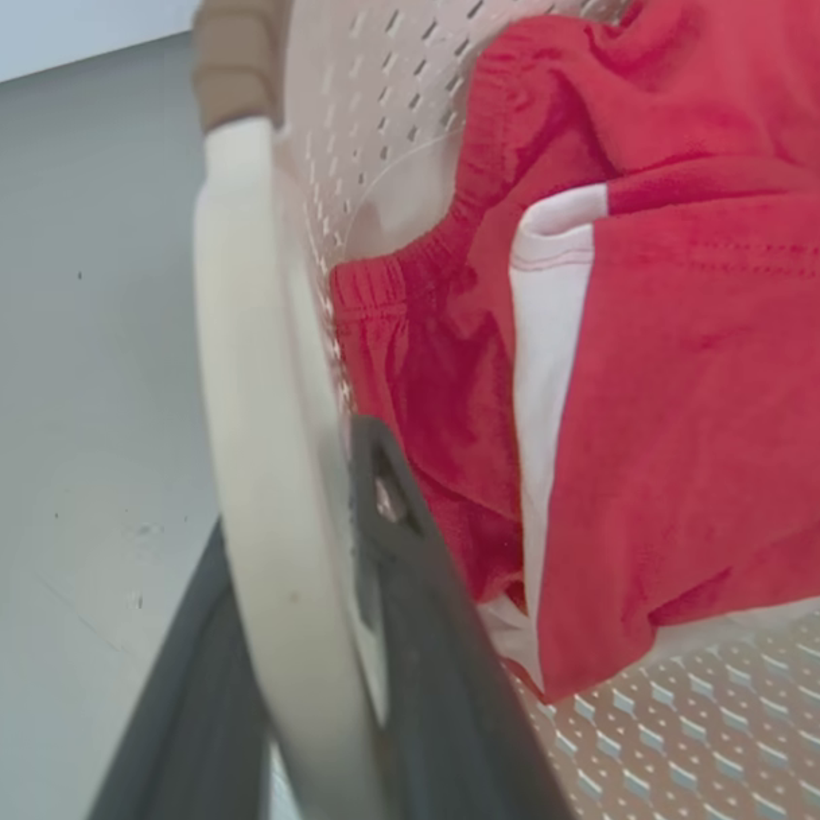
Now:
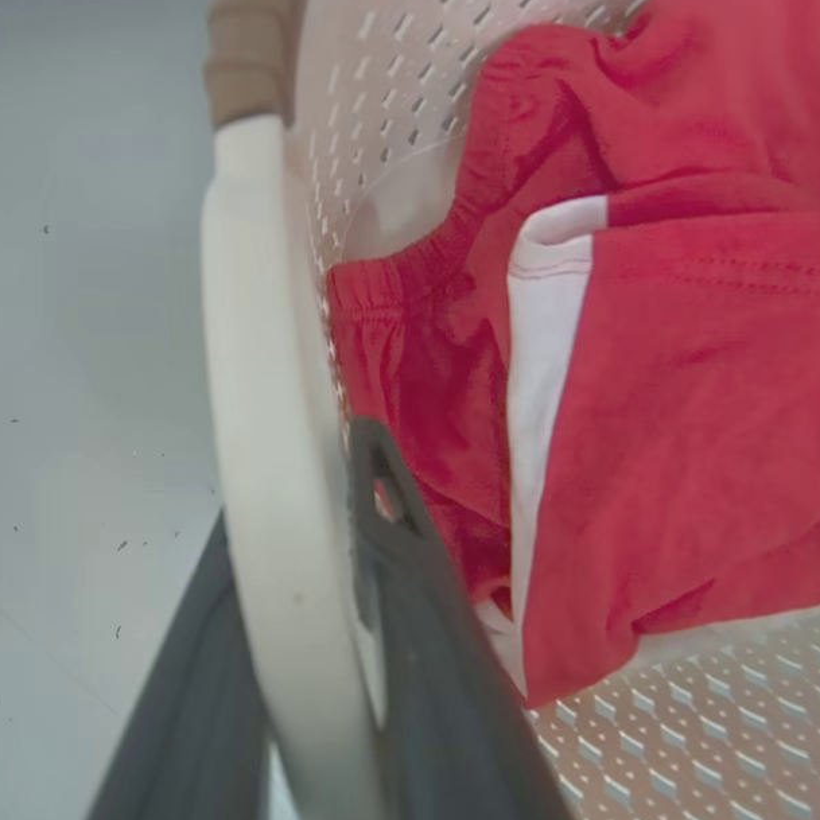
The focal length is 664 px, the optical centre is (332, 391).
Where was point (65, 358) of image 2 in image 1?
[141, 392]
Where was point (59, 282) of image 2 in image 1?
[133, 326]
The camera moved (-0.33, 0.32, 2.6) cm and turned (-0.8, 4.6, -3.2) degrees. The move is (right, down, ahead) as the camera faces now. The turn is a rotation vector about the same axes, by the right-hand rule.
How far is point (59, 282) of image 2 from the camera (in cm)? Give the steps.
In image 1: (133, 326)
Lens distortion: small
Without the rotation = (133, 326) rotated by (0.8, -4.6, 3.2) degrees = (77, 302)
Shift in y = 302 − 282 = 20 px
Pixels from centre = 302 − 391 = -89 px
Depth = (focal length × move down − pixels from centre × move ahead) ÷ shift = (664 × 0.32 − (-89) × 2.6) ÷ 20 = (212.48 − (-231.4)) ÷ 20 = 443.88 ÷ 20 = 22.2 cm
